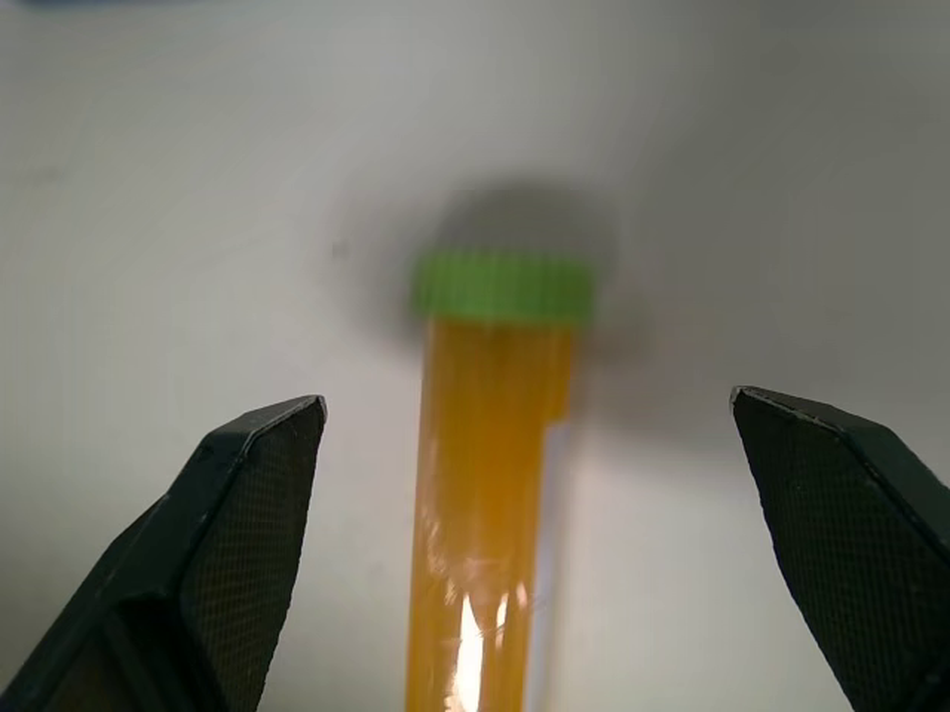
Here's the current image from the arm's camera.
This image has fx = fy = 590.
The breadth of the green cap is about 13 millimetres.
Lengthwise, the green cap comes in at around 40 millimetres.
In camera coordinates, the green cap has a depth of 105 millimetres.
